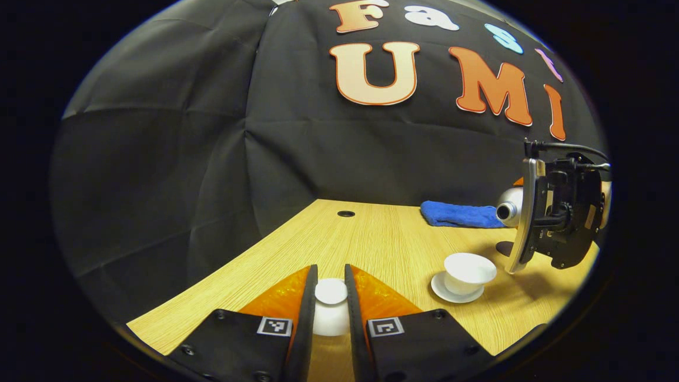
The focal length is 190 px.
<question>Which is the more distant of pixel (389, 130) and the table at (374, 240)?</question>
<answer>pixel (389, 130)</answer>
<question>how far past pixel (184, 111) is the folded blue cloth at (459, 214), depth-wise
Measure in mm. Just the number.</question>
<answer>173</answer>
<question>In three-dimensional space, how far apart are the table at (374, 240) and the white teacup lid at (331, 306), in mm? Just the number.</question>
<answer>335</answer>
